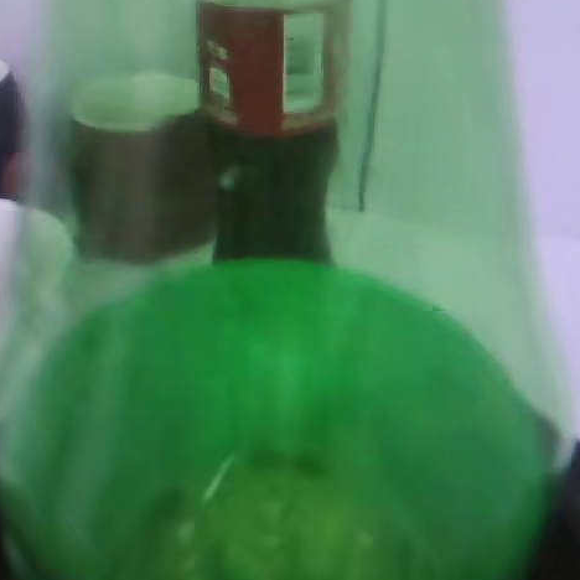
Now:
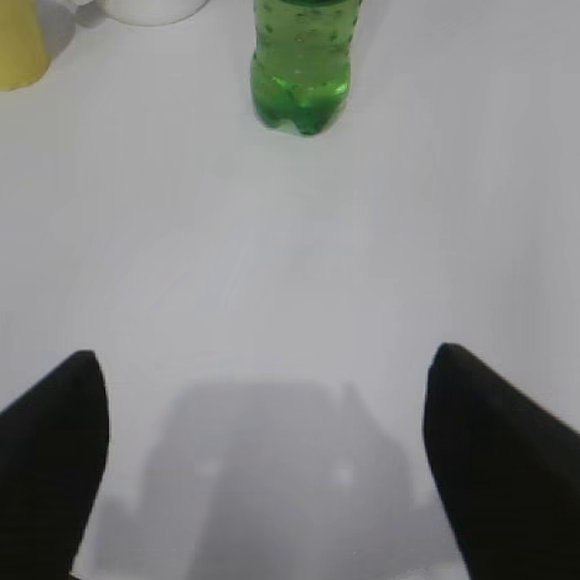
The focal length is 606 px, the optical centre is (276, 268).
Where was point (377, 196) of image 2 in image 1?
out of view
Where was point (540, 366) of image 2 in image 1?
out of view
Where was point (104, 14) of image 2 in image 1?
out of view
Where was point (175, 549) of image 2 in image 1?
out of view
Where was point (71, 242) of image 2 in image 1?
out of view
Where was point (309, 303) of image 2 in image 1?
out of view
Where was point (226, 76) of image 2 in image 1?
out of view
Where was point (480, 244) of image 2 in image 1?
out of view
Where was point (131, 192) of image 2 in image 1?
out of view
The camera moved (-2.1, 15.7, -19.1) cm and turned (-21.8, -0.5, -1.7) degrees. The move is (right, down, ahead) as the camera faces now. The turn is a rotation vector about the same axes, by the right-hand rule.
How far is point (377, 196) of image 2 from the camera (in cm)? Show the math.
In image 1: out of view, so can't triangulate
Estimated depth ≈ 31.7 cm
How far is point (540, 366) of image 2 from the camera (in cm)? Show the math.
In image 1: out of view, so can't triangulate
Estimated depth ≈ 26.8 cm
